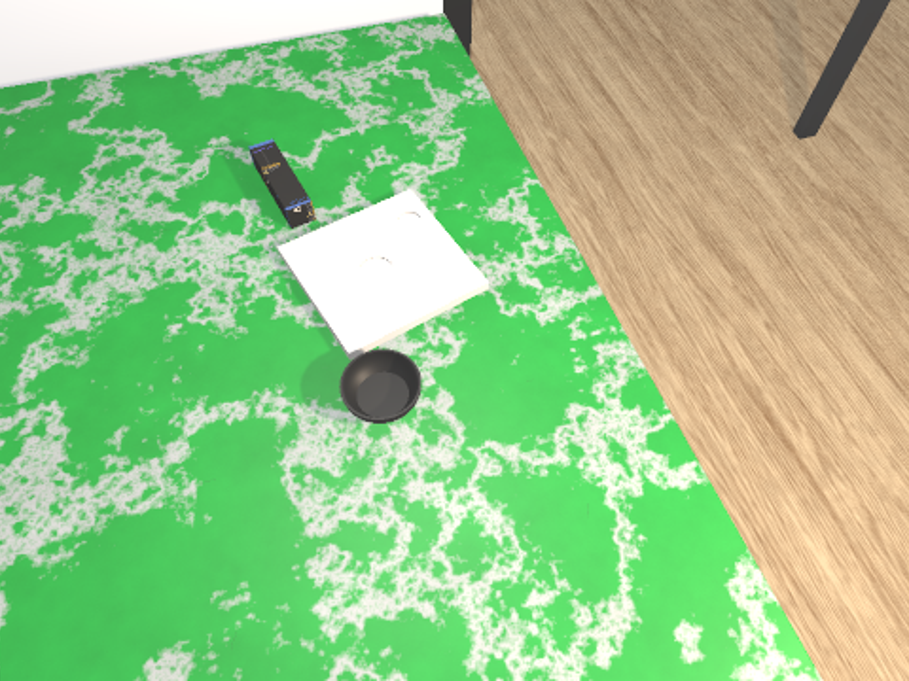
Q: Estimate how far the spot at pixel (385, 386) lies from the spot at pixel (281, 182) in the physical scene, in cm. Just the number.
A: 30.2
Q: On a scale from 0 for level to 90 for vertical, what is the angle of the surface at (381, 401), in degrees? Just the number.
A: 0
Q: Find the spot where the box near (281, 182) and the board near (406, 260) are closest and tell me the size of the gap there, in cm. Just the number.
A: 2.6
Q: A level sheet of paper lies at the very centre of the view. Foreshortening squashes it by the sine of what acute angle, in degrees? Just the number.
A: 57
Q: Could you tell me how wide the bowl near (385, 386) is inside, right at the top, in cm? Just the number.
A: 7.7
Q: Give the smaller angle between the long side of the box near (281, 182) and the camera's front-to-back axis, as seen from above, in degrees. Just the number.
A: 29
